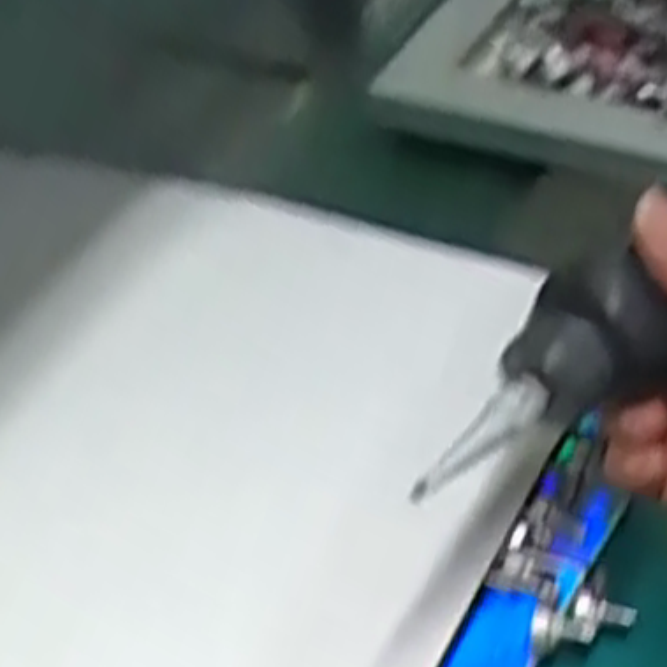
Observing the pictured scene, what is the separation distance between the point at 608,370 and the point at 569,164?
25.5 centimetres

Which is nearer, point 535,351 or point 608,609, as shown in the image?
point 535,351

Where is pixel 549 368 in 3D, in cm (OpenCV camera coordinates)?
(6.0, 1.0, 37.2)

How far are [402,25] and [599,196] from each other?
487 mm

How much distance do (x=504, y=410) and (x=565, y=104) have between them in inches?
11.24

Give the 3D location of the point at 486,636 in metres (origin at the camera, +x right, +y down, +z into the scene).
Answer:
(0.048, 0.095, 0.418)

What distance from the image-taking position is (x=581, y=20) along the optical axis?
64.3 centimetres

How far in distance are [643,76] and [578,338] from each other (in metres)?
0.283

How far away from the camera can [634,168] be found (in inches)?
23.81

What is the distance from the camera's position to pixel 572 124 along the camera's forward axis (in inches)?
24.16

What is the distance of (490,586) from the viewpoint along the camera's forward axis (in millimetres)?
425

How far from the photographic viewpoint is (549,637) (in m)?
0.406

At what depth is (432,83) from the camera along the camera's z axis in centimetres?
62.8

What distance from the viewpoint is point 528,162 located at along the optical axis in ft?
2.033

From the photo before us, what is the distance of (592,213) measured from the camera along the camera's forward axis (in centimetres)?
62.4

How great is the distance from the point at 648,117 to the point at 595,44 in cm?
5.7

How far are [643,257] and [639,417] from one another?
0.049 metres

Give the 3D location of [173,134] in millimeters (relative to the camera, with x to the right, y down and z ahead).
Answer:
(-90, -112, 791)

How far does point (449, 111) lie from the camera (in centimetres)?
62.9
